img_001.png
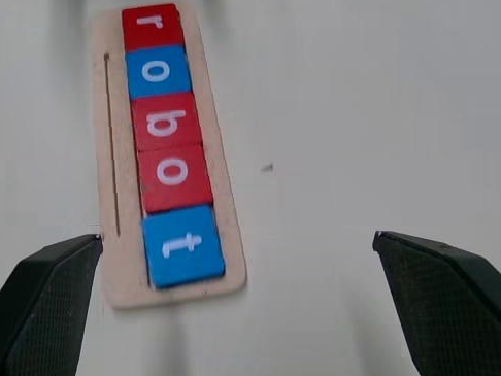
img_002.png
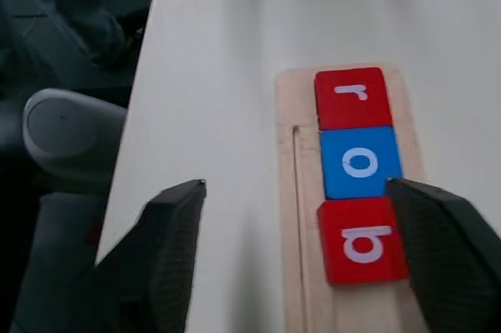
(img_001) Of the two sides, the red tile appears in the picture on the left.
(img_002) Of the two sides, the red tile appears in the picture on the right.
